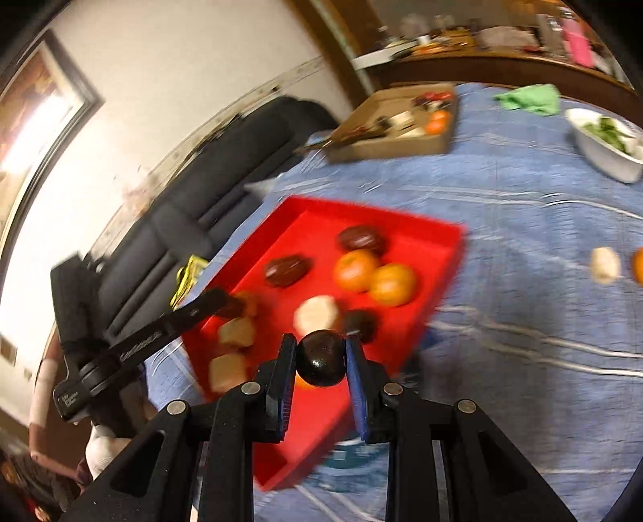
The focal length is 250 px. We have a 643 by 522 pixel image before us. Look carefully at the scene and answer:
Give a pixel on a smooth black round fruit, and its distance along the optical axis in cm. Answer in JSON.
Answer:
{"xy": [322, 358], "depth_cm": 10.9}

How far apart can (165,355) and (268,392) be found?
0.950 ft

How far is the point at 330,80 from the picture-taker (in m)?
1.21

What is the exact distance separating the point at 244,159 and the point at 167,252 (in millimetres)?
572

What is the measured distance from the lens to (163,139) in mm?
965

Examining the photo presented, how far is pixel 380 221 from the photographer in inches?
9.11

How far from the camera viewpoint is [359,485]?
11.6 cm

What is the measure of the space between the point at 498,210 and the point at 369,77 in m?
1.14

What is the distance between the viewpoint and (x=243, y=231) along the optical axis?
1.275 feet

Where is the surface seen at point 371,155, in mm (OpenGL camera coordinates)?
(79, 180, -325)

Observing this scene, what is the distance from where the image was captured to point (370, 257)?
20.0cm

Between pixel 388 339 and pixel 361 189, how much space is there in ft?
0.66

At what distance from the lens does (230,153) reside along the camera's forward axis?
39.64 inches

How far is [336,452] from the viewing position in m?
0.14

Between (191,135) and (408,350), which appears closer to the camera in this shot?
(408,350)

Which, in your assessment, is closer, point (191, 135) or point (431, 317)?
point (431, 317)

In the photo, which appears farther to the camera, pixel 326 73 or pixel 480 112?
pixel 326 73

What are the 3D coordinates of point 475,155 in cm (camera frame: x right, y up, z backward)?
(20.1, 15.6, -23.9)
